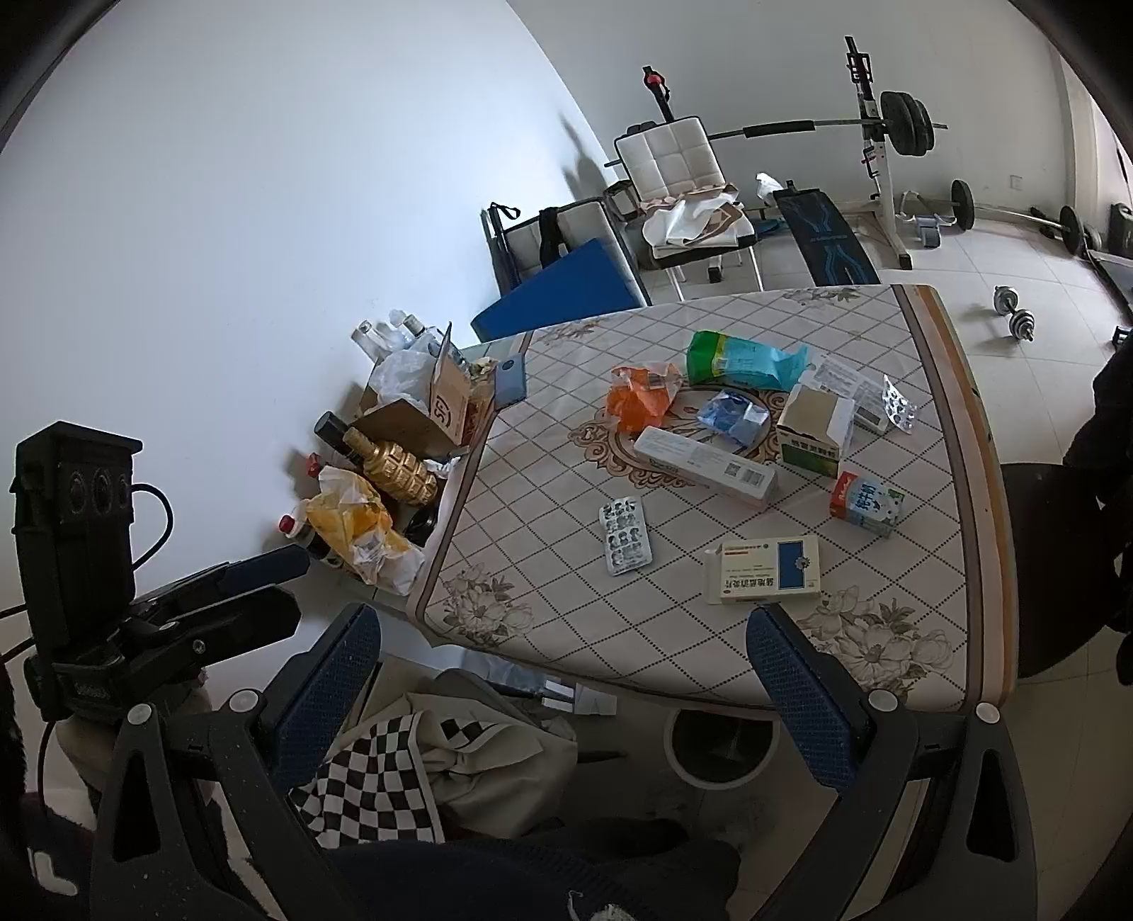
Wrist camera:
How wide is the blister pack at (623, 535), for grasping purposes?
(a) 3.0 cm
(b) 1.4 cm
(a) 3.0 cm
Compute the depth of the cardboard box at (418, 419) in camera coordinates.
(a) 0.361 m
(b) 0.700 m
(a) 0.361 m
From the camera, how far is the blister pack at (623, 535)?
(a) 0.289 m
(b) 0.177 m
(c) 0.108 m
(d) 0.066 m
(a) 0.289 m
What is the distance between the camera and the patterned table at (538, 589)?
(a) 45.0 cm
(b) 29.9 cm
(b) 29.9 cm
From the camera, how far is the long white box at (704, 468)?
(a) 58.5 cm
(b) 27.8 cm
(b) 27.8 cm
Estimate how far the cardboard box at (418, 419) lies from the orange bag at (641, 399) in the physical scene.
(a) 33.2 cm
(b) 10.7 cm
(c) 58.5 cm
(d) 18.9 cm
(d) 18.9 cm
